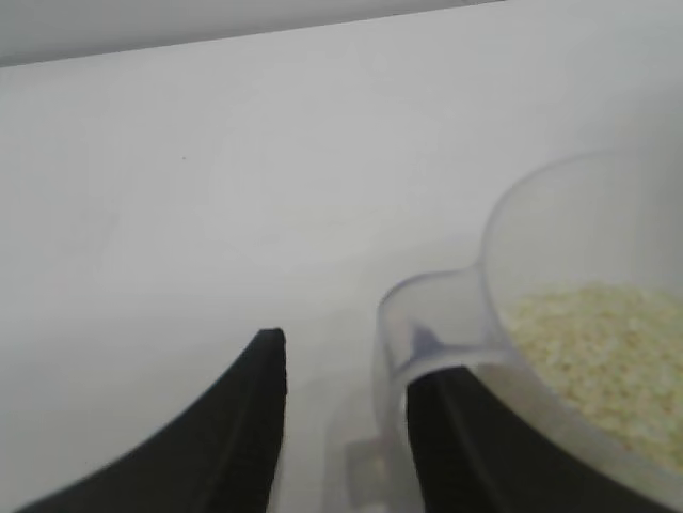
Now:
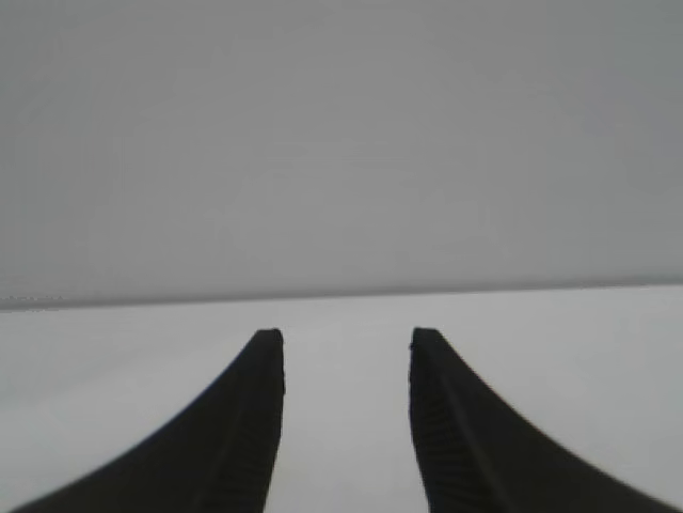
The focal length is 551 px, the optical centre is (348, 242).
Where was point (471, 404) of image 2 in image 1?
on the gripper
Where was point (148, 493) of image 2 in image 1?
on the gripper
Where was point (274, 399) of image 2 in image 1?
on the gripper
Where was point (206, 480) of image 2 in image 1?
on the gripper
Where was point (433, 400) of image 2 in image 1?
on the gripper
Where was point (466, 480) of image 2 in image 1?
on the gripper
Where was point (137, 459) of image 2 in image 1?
on the gripper
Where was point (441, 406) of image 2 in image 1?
on the gripper
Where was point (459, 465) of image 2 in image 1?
on the gripper
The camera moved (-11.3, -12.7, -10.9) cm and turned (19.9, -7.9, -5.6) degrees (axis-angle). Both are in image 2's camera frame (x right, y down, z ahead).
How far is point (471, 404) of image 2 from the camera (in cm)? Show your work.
Match in image 1: it moves with the camera, so can't triangulate
Depth by eye ≈ 8.9 cm
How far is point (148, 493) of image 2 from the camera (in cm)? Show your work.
Match in image 1: it moves with the camera, so can't triangulate
Depth by eye ≈ 6.3 cm
